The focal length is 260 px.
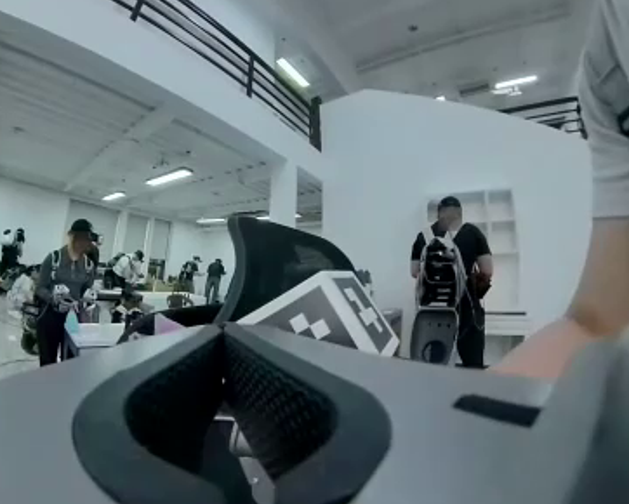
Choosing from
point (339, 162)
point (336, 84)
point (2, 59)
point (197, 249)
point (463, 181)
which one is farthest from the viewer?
point (197, 249)

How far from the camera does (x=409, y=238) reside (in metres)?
2.947

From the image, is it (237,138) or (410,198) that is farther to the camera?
(410,198)

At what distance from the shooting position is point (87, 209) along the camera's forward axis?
12.619 ft

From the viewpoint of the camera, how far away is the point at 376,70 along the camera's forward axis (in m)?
5.272

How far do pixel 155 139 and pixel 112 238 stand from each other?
318.6 cm

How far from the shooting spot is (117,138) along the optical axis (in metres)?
2.279

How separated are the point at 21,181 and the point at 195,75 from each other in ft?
14.508

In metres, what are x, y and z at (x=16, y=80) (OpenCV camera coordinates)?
(-2.478, -1.442, 0.954)

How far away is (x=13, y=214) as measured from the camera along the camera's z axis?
102.18 inches

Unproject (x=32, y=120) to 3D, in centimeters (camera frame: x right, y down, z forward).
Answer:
(-306.4, -140.1, 153.3)

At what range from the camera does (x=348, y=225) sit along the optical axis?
330.0 centimetres

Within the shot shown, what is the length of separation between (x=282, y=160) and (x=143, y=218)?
3.826 meters

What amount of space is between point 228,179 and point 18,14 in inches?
139.93

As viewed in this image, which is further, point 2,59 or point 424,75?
point 424,75

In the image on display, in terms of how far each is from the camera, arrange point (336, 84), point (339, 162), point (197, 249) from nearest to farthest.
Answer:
point (339, 162)
point (336, 84)
point (197, 249)

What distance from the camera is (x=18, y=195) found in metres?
2.622

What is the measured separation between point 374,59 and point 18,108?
6377mm

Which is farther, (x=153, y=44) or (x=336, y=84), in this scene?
(x=336, y=84)

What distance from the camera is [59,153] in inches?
93.66

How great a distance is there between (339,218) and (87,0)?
129.82 inches

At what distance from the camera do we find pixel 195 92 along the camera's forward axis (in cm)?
161.7

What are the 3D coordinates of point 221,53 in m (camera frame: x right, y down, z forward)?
(-0.802, -1.987, 2.027)
